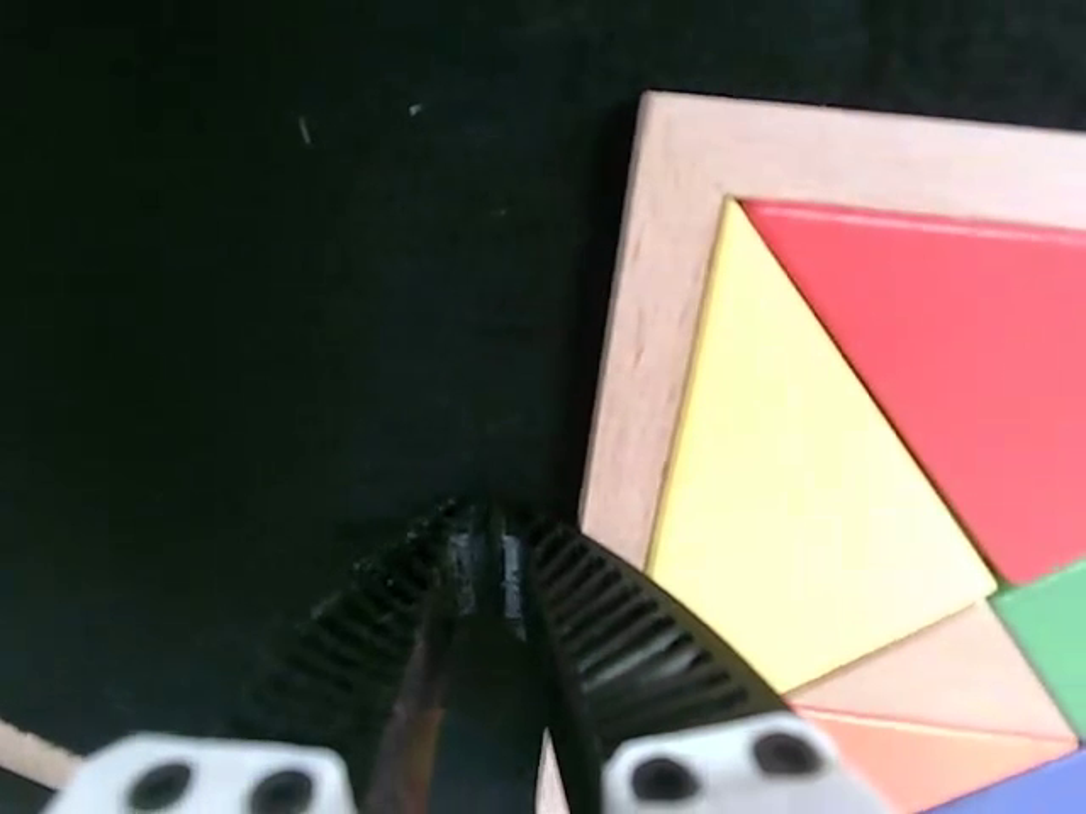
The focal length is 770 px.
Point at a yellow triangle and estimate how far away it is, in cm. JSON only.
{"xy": [798, 492], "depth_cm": 11.6}
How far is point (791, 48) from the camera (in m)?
0.091
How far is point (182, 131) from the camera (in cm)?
9.8
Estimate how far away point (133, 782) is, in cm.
7.3
